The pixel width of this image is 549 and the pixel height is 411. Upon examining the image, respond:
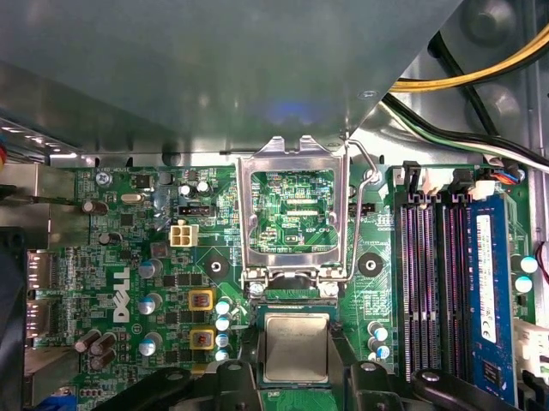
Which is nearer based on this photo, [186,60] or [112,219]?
[186,60]

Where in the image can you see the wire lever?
[358,205]

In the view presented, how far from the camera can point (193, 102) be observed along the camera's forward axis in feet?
0.35

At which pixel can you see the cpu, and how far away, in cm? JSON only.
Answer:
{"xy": [296, 347], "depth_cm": 15.6}

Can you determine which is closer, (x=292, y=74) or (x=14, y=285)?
(x=292, y=74)

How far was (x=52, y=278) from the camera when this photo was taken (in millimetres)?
165

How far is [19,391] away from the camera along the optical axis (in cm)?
11.3

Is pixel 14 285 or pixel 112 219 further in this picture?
pixel 112 219

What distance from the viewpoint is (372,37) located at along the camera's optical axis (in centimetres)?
7.2

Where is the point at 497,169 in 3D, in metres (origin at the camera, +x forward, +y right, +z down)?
(0.162, 0.108, -0.019)

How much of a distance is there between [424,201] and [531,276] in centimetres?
6.7

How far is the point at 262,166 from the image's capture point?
14.6cm

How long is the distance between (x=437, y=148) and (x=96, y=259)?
18.2 centimetres

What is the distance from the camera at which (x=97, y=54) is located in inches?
3.05

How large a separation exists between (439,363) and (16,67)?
19.4cm

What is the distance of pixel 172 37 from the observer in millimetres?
71

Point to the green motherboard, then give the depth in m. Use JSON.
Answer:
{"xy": [129, 248], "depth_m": 0.167}

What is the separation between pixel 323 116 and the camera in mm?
122

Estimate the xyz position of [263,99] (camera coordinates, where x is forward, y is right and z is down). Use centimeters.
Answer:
(10.6, -0.3, -3.4)

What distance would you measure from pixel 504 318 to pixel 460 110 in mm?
108
